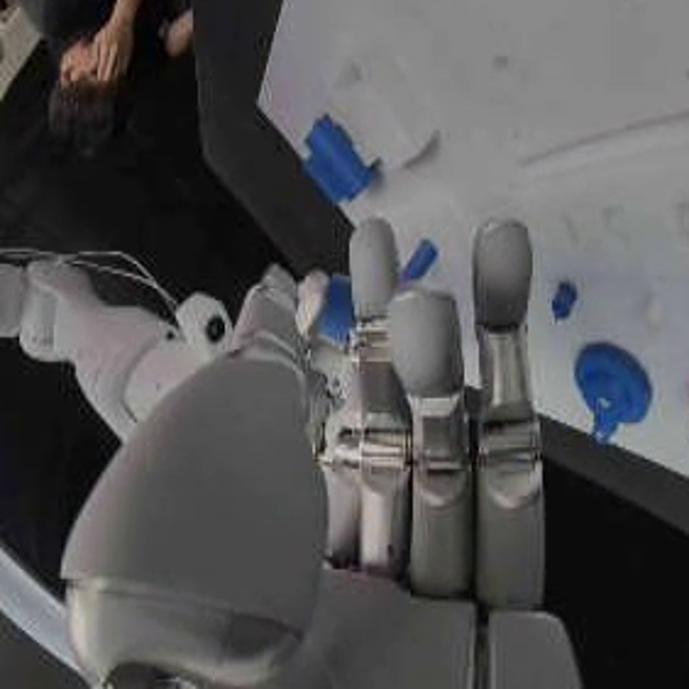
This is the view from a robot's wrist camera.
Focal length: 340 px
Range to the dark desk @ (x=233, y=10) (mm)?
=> ~233 millimeters
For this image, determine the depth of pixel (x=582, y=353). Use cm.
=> ~21.5 centimeters
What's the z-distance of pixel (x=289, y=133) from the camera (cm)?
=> ~31.3 centimeters
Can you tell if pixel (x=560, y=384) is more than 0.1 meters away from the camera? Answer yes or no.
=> yes
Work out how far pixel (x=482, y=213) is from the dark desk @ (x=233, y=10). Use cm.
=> ~25.0 centimeters
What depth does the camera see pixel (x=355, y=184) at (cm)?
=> ~25.3 centimeters
